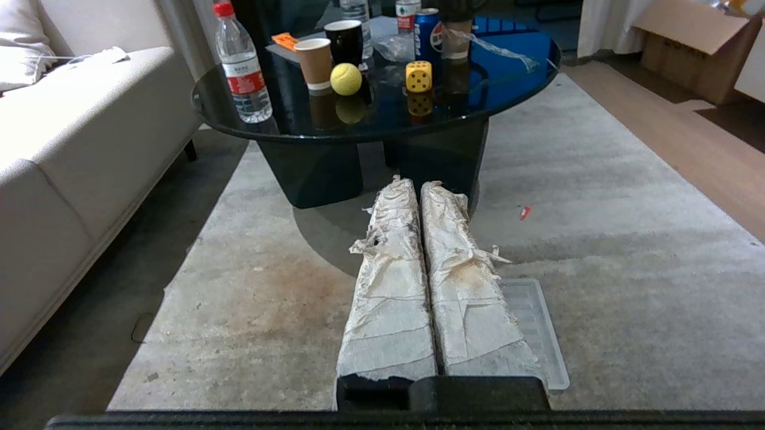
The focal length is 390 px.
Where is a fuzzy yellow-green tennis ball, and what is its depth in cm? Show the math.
Position in the image: (346, 75)
Edges: (346, 63), (346, 95)
Span in pixels = 95 − 63 = 32 px
Real span ≈ 6.2 cm
Depth = focal length × real span ÷ span in pixels = 390 × 6.2 ÷ 32 = 75.6 cm
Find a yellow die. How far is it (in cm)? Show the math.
Position in the image: (418, 67)
Edges: (418, 61), (418, 92)
Span in pixels = 92 − 61 = 31 px
Real span ≈ 6.0 cm
Depth = focal length × real span ÷ span in pixels = 390 × 6.0 ÷ 31 = 75.5 cm
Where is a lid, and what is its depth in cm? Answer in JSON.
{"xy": [691, 22], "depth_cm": 151.7}
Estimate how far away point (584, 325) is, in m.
0.820
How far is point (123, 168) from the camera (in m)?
1.054
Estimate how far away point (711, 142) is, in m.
1.326
